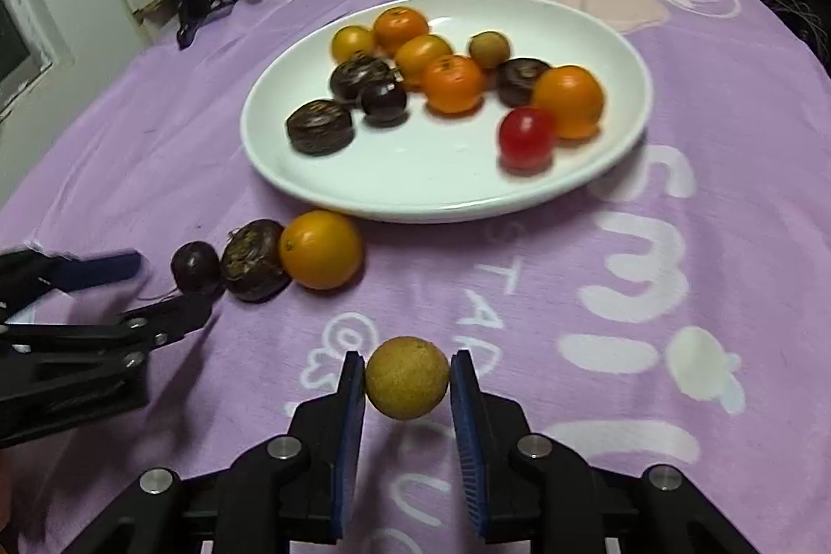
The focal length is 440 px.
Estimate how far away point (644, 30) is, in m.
0.305
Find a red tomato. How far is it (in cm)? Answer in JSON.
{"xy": [524, 130], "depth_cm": 20.1}
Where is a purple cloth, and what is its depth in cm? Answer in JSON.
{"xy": [736, 308], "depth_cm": 15.2}
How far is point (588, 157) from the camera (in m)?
0.207
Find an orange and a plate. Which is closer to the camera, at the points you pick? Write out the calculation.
Orange: at (320, 244), depth: about 18.1 cm
Plate: at (430, 168), depth: about 23.3 cm
Compare the depths: 18.1 < 23.3
Closer: orange
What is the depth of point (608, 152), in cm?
18.0
